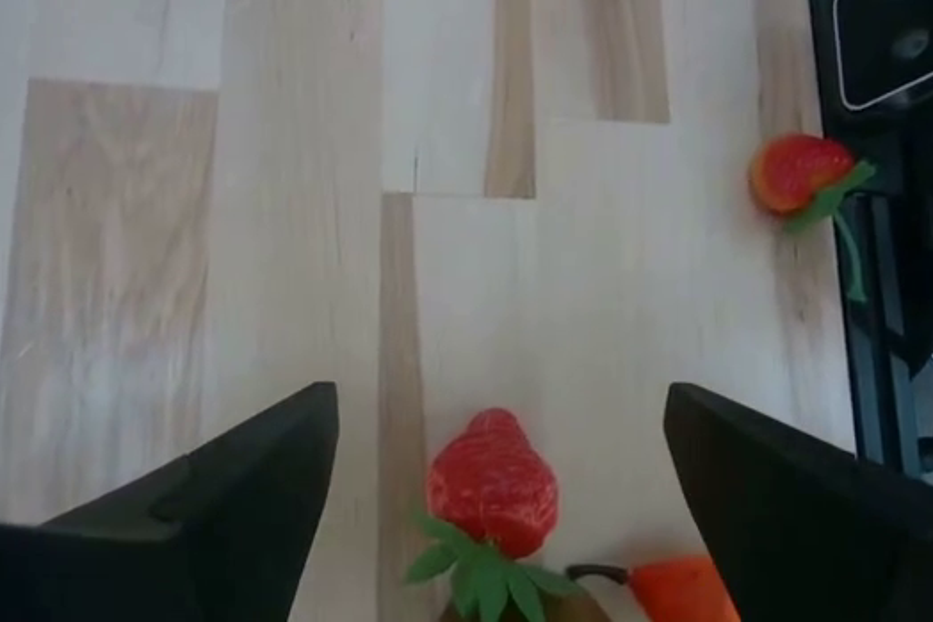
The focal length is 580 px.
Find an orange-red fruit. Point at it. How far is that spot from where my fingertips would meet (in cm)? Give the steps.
Where the fingertips would meet: at (513, 408), depth ≈ 11.0 cm
Orange-red fruit: at (802, 164), depth ≈ 16.2 cm
Forward = object depth - fingertip depth = 16.2 - 11.0 = 5.2 cm
Right of the fingertips ≈ 8.7 cm
Down from the fingertips ≈ -5.9 cm
Straight-line distance = sqrt(forward^2 + right^2 + down^2) = sqrt(5.2^2 + 8.7^2 + (-5.9)^2) = 11.7 cm
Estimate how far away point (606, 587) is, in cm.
14.9
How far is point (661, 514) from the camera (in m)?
0.155
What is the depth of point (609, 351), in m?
0.159
